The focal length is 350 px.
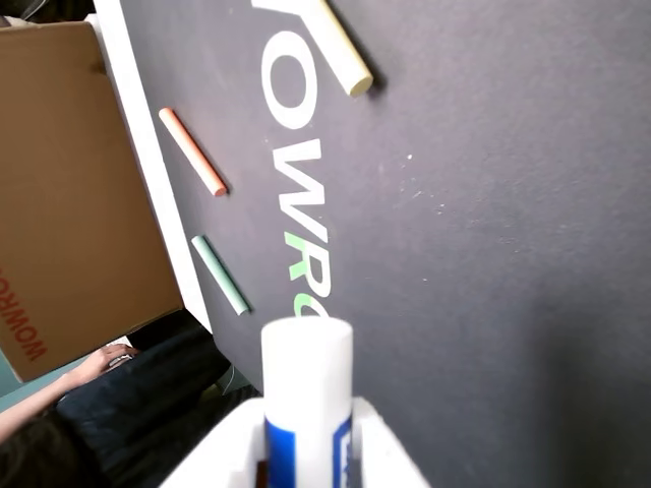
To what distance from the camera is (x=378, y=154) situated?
131 millimetres

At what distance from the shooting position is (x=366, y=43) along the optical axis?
0.389ft

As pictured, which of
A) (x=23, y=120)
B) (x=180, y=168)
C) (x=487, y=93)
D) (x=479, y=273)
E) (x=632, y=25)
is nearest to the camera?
(x=632, y=25)

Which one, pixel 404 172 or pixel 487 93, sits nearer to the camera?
pixel 487 93

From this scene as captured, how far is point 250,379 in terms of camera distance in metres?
0.35

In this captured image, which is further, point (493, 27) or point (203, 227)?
point (203, 227)

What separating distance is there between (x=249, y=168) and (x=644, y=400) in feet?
0.64

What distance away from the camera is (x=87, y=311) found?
47.6 centimetres

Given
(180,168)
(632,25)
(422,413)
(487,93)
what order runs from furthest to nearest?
1. (180,168)
2. (422,413)
3. (487,93)
4. (632,25)

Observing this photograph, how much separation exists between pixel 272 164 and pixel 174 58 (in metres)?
0.11

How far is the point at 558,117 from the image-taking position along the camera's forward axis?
0.09 metres

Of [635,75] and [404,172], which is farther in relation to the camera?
[404,172]

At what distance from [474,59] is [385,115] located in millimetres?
34

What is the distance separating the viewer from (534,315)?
108mm

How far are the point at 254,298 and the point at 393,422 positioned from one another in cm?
13.5

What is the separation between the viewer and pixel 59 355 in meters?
0.47

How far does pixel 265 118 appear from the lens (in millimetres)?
177

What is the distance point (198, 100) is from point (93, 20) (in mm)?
295

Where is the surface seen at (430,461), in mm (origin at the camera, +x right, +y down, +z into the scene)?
(53, 105, 175)

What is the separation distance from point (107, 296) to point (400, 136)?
19.57 inches

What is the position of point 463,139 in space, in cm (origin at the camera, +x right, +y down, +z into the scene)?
(4.2, -3.3, 10.6)

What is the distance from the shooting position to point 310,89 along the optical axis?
0.479ft

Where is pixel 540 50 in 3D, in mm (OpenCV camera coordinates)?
(52, -47, 84)
